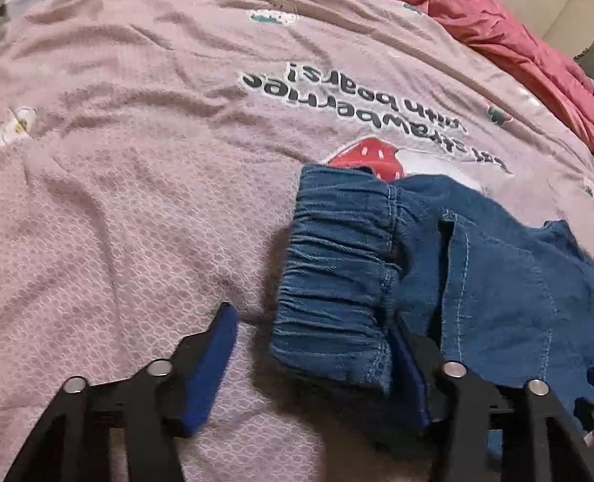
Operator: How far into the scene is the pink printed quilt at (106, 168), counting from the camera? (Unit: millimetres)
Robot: About 131 mm
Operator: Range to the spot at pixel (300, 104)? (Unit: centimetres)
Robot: About 20.4 cm
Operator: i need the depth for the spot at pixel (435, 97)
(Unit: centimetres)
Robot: About 27.4 cm
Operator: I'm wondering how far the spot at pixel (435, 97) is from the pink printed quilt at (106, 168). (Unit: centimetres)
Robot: About 30.6 cm
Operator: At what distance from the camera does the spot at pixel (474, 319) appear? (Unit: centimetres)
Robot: About 11.9 cm
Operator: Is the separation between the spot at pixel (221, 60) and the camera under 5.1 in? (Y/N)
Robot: N
